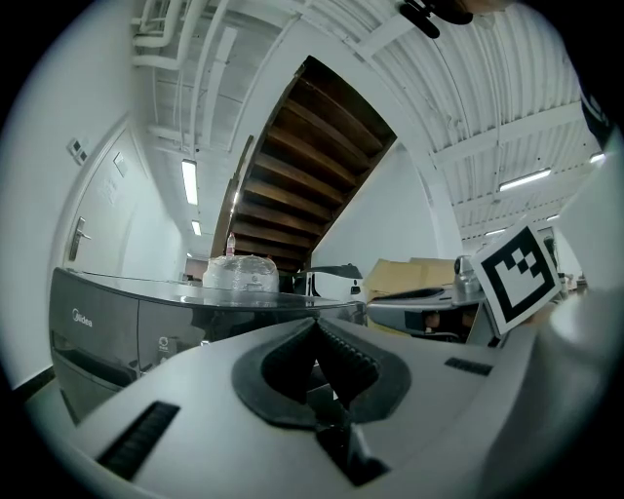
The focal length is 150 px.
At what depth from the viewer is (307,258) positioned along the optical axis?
2.400 m

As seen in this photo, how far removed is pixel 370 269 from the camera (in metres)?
1.545

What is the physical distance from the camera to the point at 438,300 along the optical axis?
0.109 metres

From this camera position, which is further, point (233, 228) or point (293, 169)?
point (233, 228)

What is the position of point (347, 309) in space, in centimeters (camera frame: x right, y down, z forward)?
(6.5, 11.5, 25.7)

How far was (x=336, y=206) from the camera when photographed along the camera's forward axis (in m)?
1.916

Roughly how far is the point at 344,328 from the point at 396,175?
1.828 meters

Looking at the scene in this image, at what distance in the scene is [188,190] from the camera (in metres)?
1.902

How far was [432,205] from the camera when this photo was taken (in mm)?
1789

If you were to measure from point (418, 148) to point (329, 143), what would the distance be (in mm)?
1054

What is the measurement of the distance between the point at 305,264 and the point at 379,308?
227.3 centimetres

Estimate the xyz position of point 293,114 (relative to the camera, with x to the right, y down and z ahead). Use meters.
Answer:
(-0.157, -1.136, 0.986)

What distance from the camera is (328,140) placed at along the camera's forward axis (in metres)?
1.255

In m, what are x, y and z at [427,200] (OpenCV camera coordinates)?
(1.096, -0.456, 1.153)

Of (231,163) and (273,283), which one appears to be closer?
(273,283)

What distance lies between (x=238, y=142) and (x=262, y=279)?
1534mm

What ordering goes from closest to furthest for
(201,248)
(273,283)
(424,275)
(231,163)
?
(424,275)
(273,283)
(231,163)
(201,248)

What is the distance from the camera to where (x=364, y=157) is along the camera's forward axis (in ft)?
4.912

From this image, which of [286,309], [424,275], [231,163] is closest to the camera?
[286,309]

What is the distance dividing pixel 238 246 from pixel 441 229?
2800 mm

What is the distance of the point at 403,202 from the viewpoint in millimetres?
1335

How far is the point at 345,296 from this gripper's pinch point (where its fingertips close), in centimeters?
119.4

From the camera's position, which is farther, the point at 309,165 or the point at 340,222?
the point at 340,222

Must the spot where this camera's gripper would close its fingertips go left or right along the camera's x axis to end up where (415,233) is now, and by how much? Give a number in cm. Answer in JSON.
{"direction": "right", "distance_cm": 96.0}

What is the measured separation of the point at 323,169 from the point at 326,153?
17.1 cm

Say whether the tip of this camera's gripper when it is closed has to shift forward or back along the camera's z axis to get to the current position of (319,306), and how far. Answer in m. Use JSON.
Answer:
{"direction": "forward", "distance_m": 0.117}

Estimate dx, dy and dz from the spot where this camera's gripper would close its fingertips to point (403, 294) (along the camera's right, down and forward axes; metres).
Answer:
(0.123, 0.014, 0.077)
